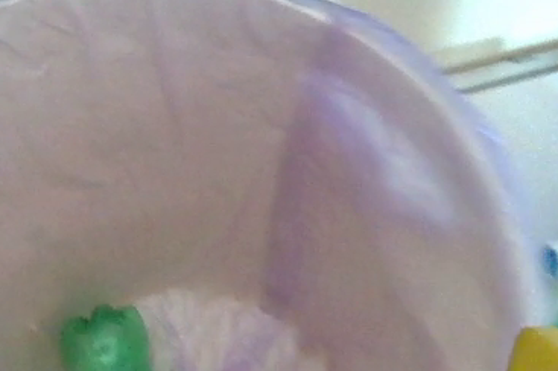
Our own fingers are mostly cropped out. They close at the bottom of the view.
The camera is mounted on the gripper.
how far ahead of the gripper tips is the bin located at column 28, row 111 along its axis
20.3 centimeters
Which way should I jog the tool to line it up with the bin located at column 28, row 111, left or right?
left
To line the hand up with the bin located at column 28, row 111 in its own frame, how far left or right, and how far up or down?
9.4 centimeters to the left, 4.4 centimeters down
